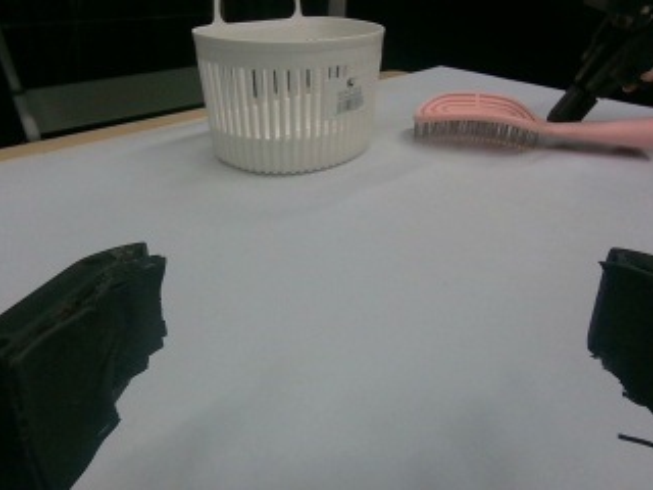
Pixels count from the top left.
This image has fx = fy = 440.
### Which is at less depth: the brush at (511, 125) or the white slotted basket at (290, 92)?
the white slotted basket

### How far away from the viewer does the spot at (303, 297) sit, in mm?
234 mm

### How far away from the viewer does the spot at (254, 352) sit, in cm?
20.2 cm

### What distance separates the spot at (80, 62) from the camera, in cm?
159.6 cm

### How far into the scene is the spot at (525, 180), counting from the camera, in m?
0.360 m

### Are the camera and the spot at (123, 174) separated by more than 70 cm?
no

